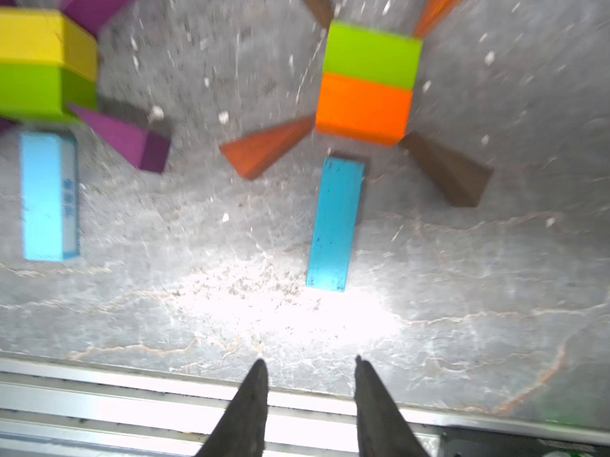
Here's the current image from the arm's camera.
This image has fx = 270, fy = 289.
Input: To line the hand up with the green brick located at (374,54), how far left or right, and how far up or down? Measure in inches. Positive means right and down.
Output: (1.4, -4.0)
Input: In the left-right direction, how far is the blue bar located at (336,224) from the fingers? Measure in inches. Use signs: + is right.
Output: 0.5
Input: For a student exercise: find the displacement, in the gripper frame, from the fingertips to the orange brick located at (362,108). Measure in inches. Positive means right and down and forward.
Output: (1.1, -2.8, 4.8)
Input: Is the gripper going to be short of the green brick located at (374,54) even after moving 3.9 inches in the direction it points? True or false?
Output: true
